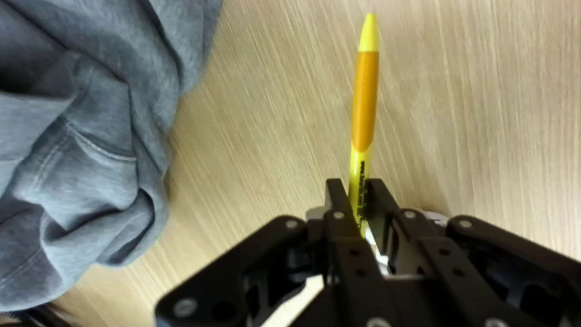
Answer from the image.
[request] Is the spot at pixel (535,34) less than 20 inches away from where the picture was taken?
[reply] Yes.
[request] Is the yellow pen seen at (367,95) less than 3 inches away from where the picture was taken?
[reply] No.
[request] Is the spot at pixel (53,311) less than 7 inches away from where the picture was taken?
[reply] No.
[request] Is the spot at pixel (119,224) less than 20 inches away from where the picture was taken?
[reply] Yes.
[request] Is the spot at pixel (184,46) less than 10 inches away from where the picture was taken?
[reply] Yes.
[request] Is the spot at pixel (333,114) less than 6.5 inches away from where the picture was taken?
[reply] No.
